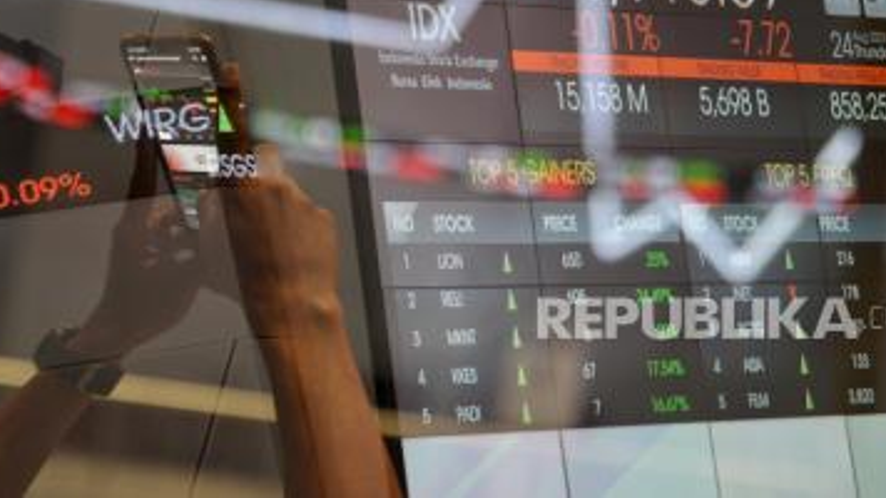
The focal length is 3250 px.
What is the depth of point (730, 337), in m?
2.840
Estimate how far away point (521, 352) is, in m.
2.687
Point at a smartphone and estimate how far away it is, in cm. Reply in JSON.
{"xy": [180, 110], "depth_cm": 250.4}
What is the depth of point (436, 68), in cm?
268.9
